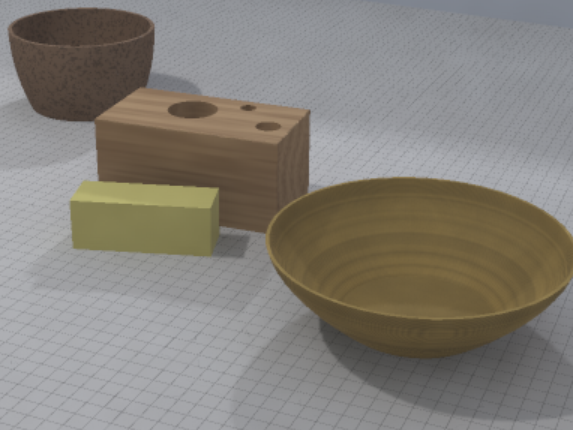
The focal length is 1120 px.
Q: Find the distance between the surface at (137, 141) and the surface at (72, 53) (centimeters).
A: 15.6 cm
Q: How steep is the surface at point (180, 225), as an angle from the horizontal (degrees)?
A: 90 degrees
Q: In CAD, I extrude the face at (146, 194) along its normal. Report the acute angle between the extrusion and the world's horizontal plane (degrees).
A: 90 degrees
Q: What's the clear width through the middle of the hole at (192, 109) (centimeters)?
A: 3.1 cm
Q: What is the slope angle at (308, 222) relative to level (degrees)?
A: 56 degrees
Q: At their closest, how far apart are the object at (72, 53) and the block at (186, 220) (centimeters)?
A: 16.7 cm
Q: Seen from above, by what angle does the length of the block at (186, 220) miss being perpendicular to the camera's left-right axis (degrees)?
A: 84 degrees
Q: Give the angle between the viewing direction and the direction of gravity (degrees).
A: 64 degrees
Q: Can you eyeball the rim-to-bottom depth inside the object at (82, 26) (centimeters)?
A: 5.4 cm
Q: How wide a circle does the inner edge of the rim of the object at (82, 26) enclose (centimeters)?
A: 10.0 cm
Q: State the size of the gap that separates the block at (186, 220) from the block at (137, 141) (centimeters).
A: 1.1 cm
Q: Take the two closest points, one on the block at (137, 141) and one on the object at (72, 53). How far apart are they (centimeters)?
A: 8.9 cm
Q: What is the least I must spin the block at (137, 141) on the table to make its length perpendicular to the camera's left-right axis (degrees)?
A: 71 degrees
